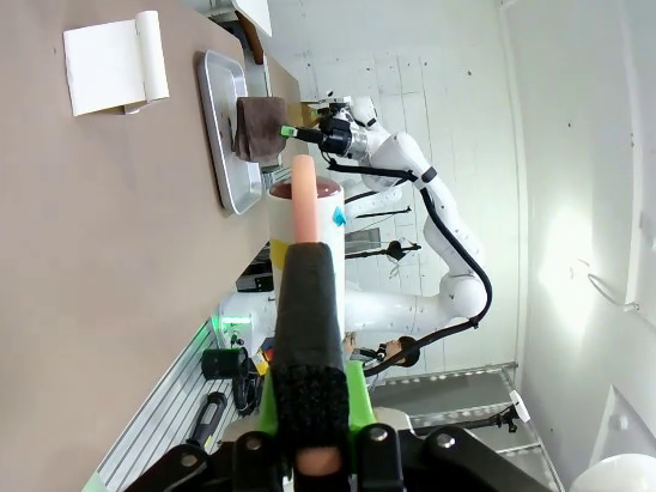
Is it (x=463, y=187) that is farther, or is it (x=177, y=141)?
(x=463, y=187)

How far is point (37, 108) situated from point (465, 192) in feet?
13.627

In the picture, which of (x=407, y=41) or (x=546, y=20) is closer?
(x=546, y=20)

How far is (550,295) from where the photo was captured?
346.8cm

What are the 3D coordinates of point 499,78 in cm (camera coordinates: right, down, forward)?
(166.4, -164.9, 378.7)

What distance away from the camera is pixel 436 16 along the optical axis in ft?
12.171

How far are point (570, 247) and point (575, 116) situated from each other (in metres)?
1.002

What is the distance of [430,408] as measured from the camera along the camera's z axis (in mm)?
4212

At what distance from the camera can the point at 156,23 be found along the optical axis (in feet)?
1.392

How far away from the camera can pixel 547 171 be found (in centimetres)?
330.3

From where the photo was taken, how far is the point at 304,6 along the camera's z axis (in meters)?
3.817

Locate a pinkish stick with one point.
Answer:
(302, 193)

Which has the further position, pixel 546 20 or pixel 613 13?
pixel 546 20

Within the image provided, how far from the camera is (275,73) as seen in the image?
2.386 metres

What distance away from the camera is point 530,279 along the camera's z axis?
3.974m

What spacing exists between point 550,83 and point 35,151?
3500mm

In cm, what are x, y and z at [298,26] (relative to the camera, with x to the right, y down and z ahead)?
(-27.3, -215.7, 388.6)

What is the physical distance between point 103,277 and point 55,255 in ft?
0.277
